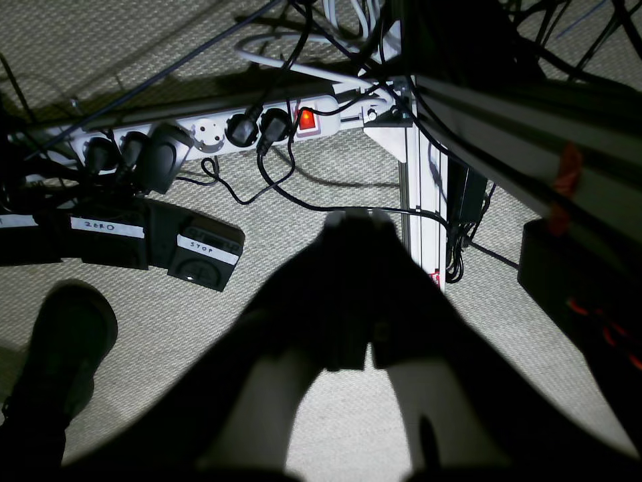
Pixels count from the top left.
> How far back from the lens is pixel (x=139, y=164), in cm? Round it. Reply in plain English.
Measured from the camera, pixel (x=139, y=164) is 47 centimeters away.
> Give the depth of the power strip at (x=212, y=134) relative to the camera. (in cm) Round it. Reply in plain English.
The distance from the camera to the power strip at (x=212, y=134) is 47 centimeters.
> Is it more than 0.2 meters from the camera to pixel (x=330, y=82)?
yes
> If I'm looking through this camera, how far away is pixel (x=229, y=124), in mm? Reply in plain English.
The distance between the lens and pixel (x=229, y=124) is 457 millimeters.
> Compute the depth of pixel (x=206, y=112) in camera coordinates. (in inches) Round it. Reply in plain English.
The distance from the camera to pixel (x=206, y=112) is 18 inches.
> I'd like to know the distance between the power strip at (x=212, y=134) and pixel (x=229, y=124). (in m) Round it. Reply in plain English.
As the crow flies, the power strip at (x=212, y=134) to pixel (x=229, y=124) is 0.03 meters.
